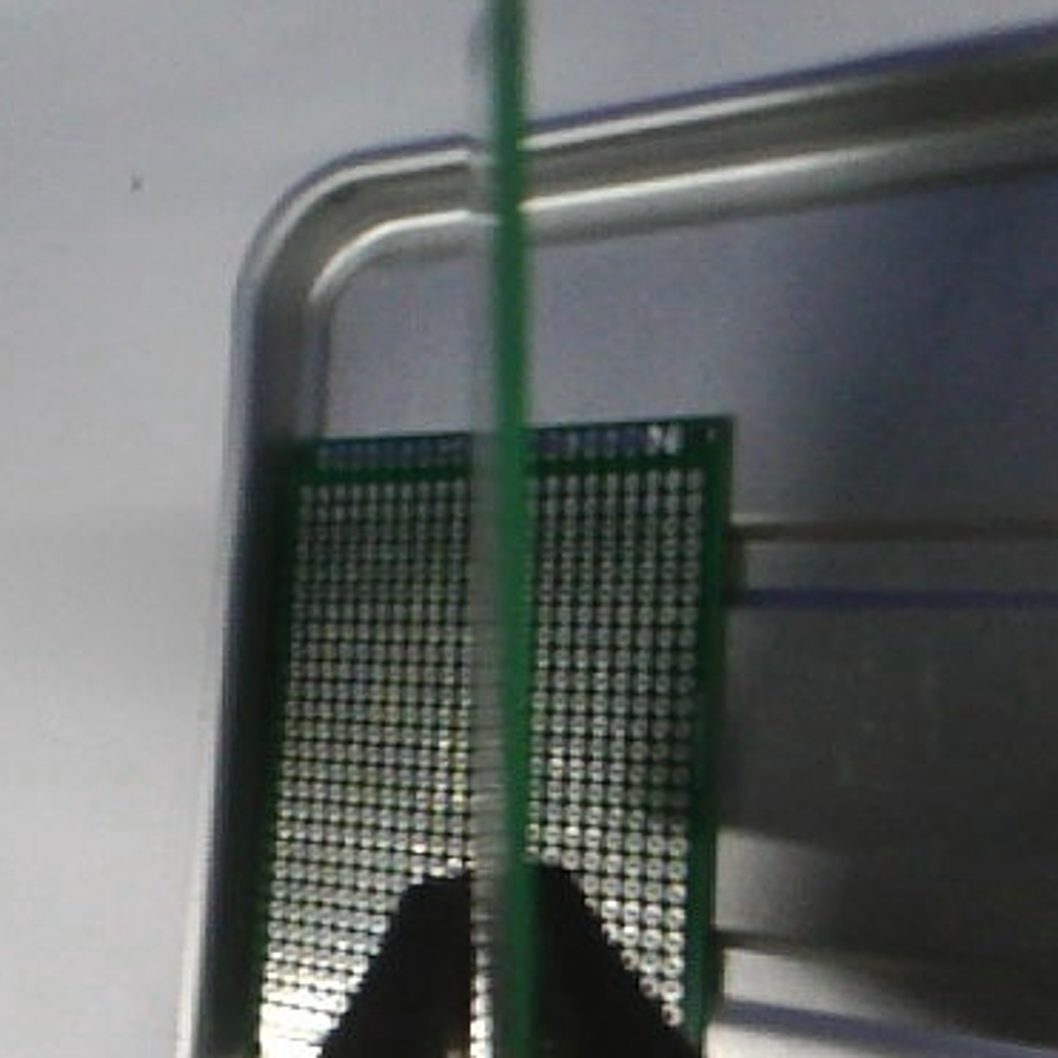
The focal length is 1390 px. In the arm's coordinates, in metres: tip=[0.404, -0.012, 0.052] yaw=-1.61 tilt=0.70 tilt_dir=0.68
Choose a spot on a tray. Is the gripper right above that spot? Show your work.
Tray: pixel (1042, 144)
Spot straight below the gripper: (652, 934)
Offset right in the image ≈ 0.045 m
Offset up in the image ≈ 0.076 m
Image right, in the arm's axes = (cos(yaw), sin(yaw)) = (cos(-1.61), sin(-1.61)) = (-0.039, -0.999)
Image up, in the arm's axes = (-sin(yaw), cos(yaw)) = (0.999, -0.039)
Move = offset right × image right + offset up × image up = 0.045 × (-0.039, -0.999) + 0.076 × (0.999, -0.039) = (0.074, -0.048) m
New position = tip + move = (0.404, -0.012) + (0.074, -0.048) = (0.478, -0.060) m
Distance to move = √(0.074² + (-0.048)²) = 0.088 m
Lined up (within 0.02 m)? 0.088 ≥ 0.02, so no
